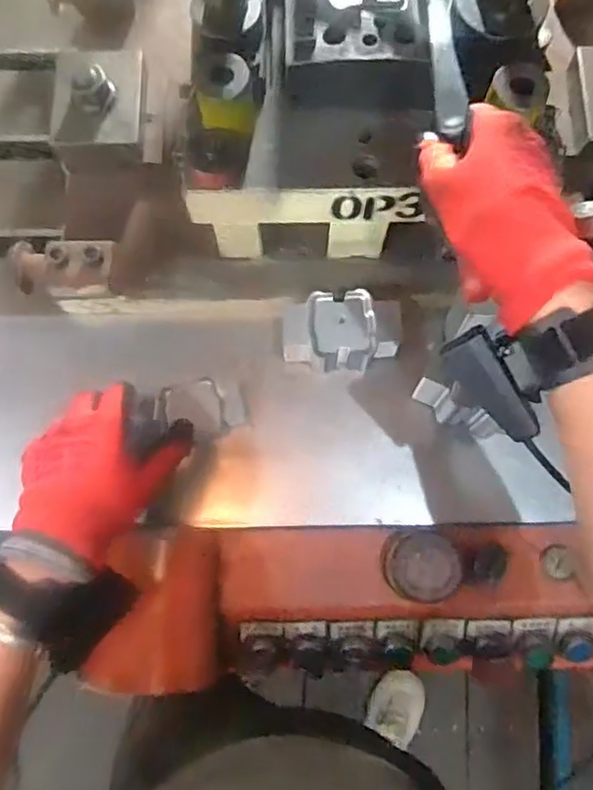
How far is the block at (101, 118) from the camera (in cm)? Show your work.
Opposite edges: (96, 50), (96, 170)
Actual span ≈ 11.2 cm
Span in pixels = 170 - 50 = 120 px
Focal length ≈ 620 px
Depth = focal length × actual span / span in pixels = 620 × 11.2 / 120 = 57.9 cm
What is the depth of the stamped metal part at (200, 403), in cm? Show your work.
Opposite edges: (154, 396), (248, 418)
Actual span ≈ 8.5 cm
Span in pixels = √((248 - 154)² + (418 - 396)²) = 97 px
Depth = focal length × actual span / span in pixels = 620 × 8.5 / 97 = 54.3 cm
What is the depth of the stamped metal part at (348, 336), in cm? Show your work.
Opposite edges: (281, 331), (401, 331)
Actual span ≈ 10.9 cm
Span in pixels = 401 - 281 = 120 px
Depth = focal length × actual span / span in pixels = 620 × 10.9 / 120 = 56.3 cm
